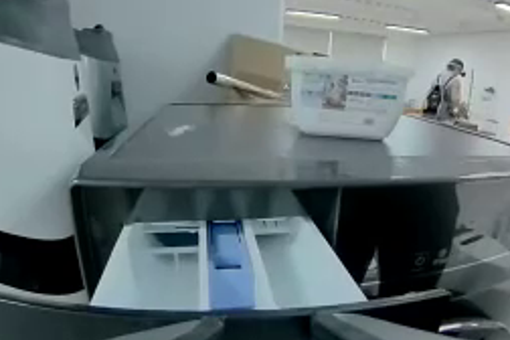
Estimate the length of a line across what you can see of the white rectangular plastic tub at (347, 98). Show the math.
True size ≈ 14.3 cm
Opposite edges: (293, 95), (404, 104)
Apparent size = √((404 − 293)² + (104 − 95)²) = 111 px
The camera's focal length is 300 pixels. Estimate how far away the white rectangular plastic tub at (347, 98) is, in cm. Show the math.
Depth = focal length × true size ÷ apparent size = 300 × 14.3 ÷ 111 = 38.6 cm
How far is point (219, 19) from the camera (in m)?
1.514
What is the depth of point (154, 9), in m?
1.394
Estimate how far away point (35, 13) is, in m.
0.372
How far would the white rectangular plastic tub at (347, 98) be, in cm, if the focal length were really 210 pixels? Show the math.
Depth = focal length × true size ÷ apparent size = 210 × 14.3 ÷ 111 = 27.1 cm
